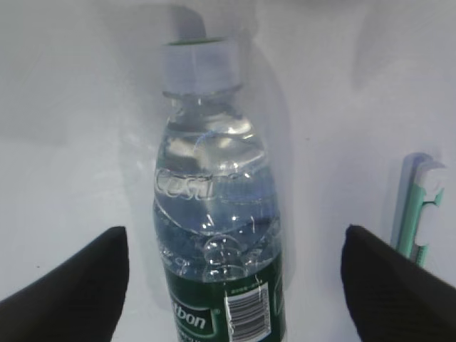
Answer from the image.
the bottle distance (gripper tips)	2.4 cm.
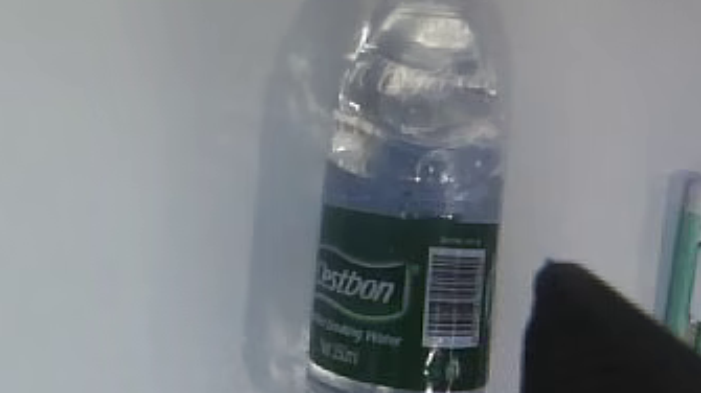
the bottle distance (gripper tips)	21.4 cm.
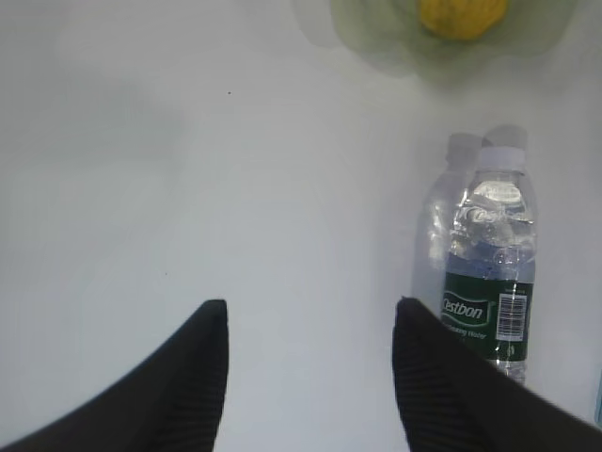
the bottle at (x=490, y=275) distance (gripper tips)	23.4 cm.
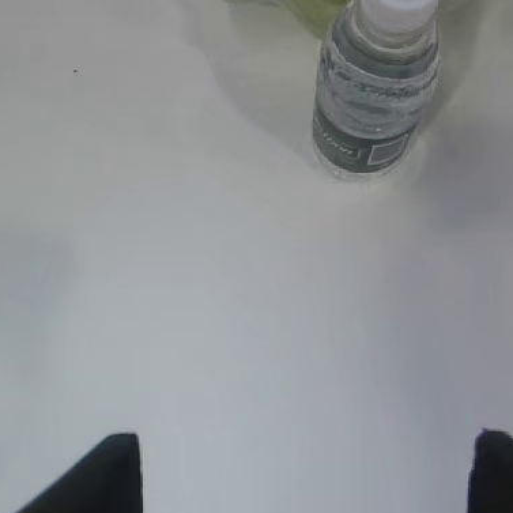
the bottle cap distance (gripper tips)	20.9 cm.
